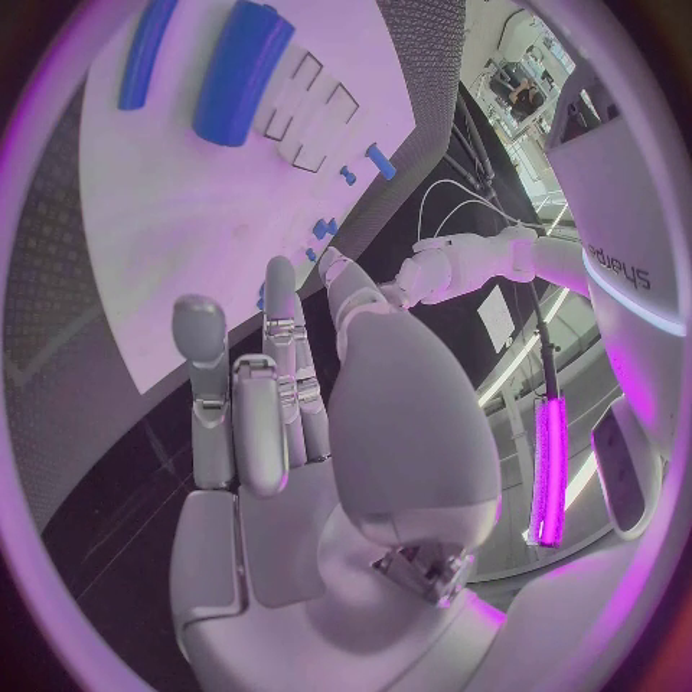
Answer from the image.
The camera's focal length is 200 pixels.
Input: Along the viewing direction, how far away is the spot at (500, 224)?
Options: 1753 millimeters | 3156 millimeters | 540 millimeters | 973 millimeters
Output: 540 millimeters
Input: I'm trying to figure out if the spot at (215, 160) or the spot at (178, 436) is closer to the camera. Which?
Options: the spot at (215, 160) | the spot at (178, 436)
Output: the spot at (215, 160)
Input: distance from camera to the spot at (500, 438)?
Options: 2150 millimeters | 3900 millimeters | 12835 millimeters | 7075 millimeters
Output: 2150 millimeters
Input: the spot at (257, 221) or the spot at (189, 459) nearer to camera
Options: the spot at (257, 221) | the spot at (189, 459)
Output: the spot at (257, 221)
Input: Between the spot at (215, 160) and the spot at (257, 221), how far is it?
Options: 218 millimeters | 86 millimeters | 137 millimeters
Output: 86 millimeters
